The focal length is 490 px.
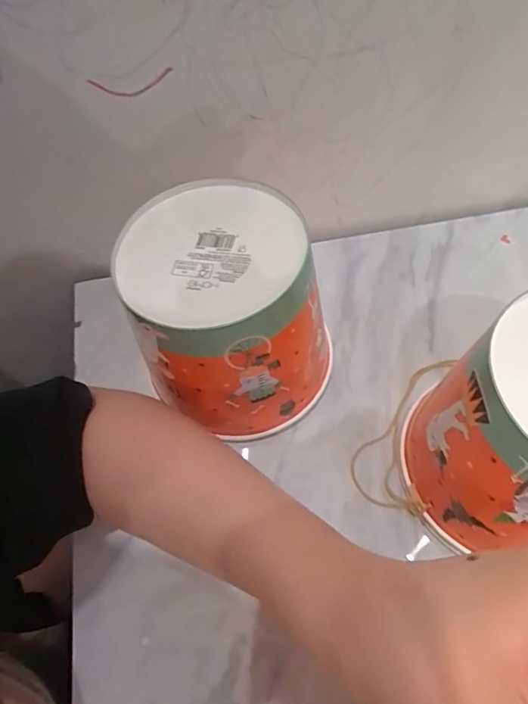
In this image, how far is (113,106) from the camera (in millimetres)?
380

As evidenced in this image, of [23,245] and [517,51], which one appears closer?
[517,51]

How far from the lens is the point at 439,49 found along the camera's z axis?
36.7 cm

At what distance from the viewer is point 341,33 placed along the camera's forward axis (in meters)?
0.34

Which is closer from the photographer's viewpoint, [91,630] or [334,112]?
[91,630]

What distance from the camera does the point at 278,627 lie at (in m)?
0.33

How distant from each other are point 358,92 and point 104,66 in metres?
0.20

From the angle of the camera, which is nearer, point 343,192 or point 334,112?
point 334,112

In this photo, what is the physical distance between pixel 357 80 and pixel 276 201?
124mm

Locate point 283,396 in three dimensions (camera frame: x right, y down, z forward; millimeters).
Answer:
(15, 33, 365)

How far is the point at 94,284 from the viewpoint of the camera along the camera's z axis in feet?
1.62

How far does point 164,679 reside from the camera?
1.028ft

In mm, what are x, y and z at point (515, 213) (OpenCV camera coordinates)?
(269, -149, 520)

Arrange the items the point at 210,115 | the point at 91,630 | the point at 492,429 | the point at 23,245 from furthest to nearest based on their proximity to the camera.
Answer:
the point at 23,245 > the point at 210,115 > the point at 91,630 > the point at 492,429

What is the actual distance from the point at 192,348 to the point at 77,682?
228 millimetres

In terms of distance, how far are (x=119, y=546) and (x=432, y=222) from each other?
432 millimetres

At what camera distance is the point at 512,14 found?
36.4 centimetres

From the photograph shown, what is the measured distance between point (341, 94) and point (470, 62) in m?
0.11

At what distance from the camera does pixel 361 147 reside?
1.401 ft

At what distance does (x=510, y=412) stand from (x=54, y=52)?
415 mm

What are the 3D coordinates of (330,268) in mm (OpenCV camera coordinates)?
(66, -84, 488)

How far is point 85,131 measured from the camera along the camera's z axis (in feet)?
1.29

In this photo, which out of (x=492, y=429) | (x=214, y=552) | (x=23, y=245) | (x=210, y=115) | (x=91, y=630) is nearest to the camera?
(x=214, y=552)
